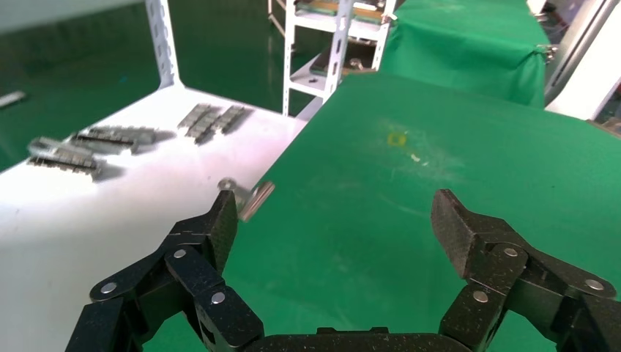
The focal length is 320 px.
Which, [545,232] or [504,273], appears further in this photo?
[545,232]

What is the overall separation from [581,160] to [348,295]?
0.462 metres

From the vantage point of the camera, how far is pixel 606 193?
1.500 feet

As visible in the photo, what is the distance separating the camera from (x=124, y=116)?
2.350 ft

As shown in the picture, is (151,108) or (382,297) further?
(151,108)

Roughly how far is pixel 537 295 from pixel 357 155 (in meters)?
0.401

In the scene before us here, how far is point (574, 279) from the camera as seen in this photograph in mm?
96

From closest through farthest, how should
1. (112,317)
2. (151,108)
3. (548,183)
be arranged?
1. (112,317)
2. (548,183)
3. (151,108)

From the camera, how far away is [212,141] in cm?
66.8

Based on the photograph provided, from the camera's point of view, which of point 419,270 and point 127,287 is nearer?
point 127,287

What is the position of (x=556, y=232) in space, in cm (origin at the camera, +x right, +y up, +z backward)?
(31.1, -6.6, -40.0)

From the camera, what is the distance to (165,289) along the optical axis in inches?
4.03

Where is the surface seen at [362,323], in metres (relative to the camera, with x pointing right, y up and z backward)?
(0.050, -0.139, -0.307)

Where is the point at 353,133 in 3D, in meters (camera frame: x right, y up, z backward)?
(0.070, 0.078, -0.534)

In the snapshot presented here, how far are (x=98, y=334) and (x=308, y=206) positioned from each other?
337 millimetres

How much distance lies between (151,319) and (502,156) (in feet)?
1.800

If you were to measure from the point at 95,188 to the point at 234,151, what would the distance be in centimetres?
25.2

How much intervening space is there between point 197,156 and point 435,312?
49.9 cm

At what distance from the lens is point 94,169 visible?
57.4 centimetres

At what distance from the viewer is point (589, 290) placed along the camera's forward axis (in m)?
0.091

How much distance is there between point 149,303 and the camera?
0.100 meters

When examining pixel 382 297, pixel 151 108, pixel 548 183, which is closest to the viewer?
pixel 382 297

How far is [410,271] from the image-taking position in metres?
0.350
